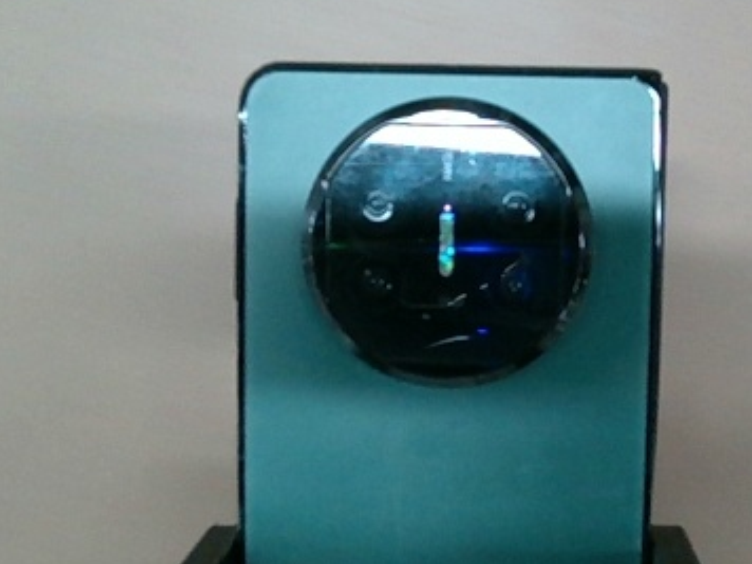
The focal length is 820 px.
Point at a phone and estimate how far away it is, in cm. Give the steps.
Pixel: (450, 227)
Endpoints: (241, 403), (653, 411)
Apparent size = √((653 − 241)² + (411 − 403)²) = 412 px
Physical size ≈ 6.6 cm
Distance from the camera = focal length × physical size / apparent size = 820 × 6.6 / 412 = 13.1 cm
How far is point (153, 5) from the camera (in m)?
0.223
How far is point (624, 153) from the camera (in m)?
0.127
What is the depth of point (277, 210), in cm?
12.8
